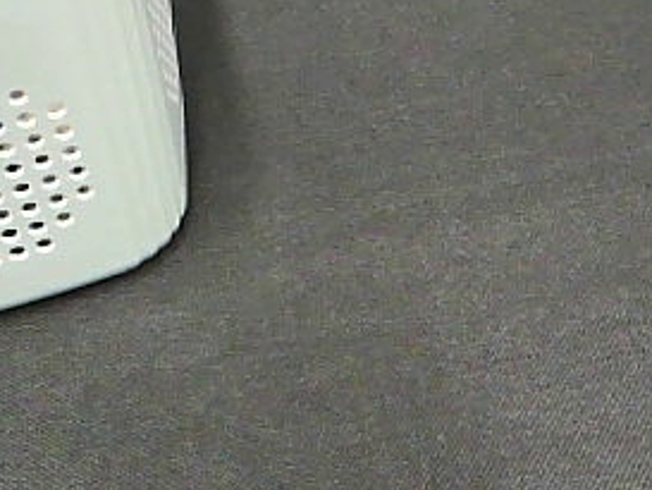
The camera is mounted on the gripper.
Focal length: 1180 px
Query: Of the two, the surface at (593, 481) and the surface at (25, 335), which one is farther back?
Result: the surface at (25, 335)
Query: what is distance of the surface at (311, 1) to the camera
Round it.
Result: roughly 0.59 m
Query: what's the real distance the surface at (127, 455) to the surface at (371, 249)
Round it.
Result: roughly 0.13 m
